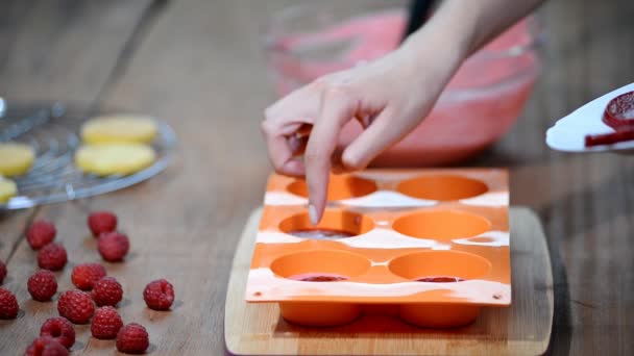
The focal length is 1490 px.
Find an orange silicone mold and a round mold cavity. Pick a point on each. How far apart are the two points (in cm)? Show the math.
Orange silicone mold: pixel (387, 248), depth ≈ 98.7 cm
Round mold cavity: pixel (440, 265), depth ≈ 98.3 cm
Difference across the image ≈ 3.7 cm
Depth difference = 98.7 − 98.3 = 0.4 cm
Straight-line distance = √(difference across the image² + depth difference²) = √(3.7² + 0.4²) = 3.7 cm
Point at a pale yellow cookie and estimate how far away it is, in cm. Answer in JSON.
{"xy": [114, 158], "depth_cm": 126.7}
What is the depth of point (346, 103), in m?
0.981
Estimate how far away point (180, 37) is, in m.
1.685
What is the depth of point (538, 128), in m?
1.389
